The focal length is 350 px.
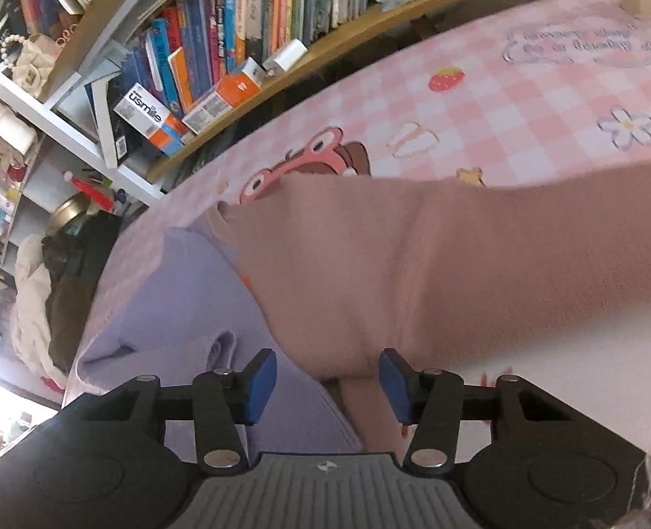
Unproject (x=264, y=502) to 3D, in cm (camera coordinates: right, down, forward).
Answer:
(-0.9, 3.7, 4.5)

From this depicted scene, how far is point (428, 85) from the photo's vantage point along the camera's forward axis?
0.958 ft

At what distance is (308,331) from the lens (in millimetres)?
221

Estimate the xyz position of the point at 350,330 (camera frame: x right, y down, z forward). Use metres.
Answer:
(0.014, 0.039, 0.202)

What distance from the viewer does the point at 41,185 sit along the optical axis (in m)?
0.74

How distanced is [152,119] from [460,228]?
533 millimetres

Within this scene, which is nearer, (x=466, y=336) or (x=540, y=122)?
(x=466, y=336)

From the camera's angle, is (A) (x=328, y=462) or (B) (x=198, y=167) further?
(B) (x=198, y=167)

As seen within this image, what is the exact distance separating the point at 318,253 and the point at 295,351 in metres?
0.07

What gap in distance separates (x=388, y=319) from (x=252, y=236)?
166mm

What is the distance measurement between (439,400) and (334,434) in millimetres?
114

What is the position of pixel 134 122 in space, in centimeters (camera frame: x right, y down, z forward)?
(-32.4, -24.4, 50.2)

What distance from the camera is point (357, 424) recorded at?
17.3cm

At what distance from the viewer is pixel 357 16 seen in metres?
0.40

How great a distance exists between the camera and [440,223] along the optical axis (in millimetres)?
200

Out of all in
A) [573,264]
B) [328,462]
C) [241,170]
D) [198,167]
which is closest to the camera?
[328,462]

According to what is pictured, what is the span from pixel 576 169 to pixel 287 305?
0.694 feet

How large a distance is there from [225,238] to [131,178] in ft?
1.27

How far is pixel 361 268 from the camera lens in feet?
0.72

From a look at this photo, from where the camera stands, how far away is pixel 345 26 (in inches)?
16.07

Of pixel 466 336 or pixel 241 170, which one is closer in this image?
pixel 466 336

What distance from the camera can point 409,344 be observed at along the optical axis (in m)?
0.18

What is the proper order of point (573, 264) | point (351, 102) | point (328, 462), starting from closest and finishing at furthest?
1. point (328, 462)
2. point (573, 264)
3. point (351, 102)
